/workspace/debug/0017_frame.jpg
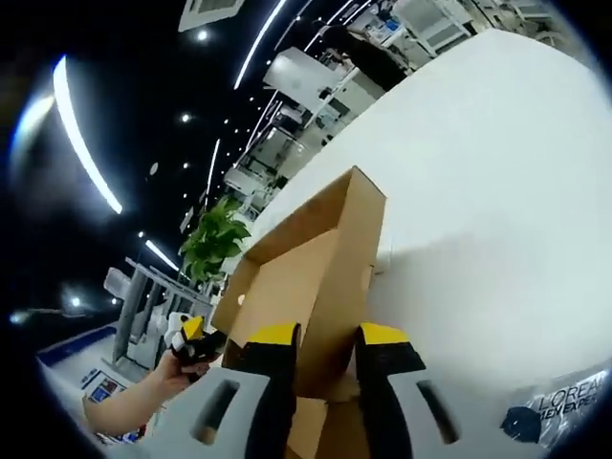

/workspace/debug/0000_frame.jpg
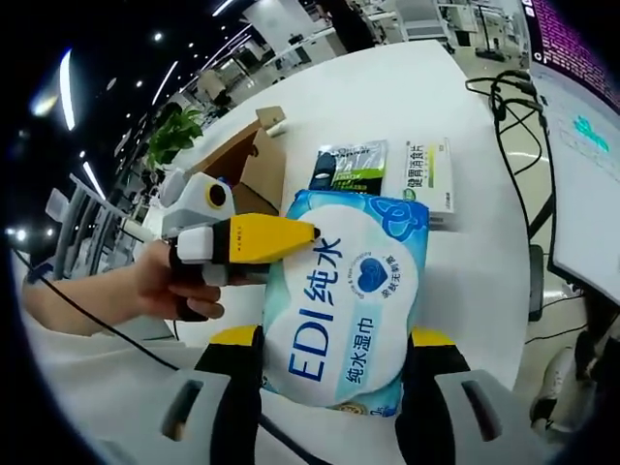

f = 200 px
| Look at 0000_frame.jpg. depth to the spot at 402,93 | 13.1 inches. |
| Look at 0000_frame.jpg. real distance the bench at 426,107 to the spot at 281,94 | 25.6 inches. |
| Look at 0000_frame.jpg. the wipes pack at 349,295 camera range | 3.6 inches. |
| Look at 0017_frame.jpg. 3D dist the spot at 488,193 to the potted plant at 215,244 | 30.4 inches. |
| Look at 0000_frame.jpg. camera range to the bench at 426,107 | 11.2 inches. |
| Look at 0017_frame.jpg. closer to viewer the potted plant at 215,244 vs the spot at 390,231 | The spot at 390,231. |
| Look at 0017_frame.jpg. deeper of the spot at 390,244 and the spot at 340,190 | The spot at 390,244. |
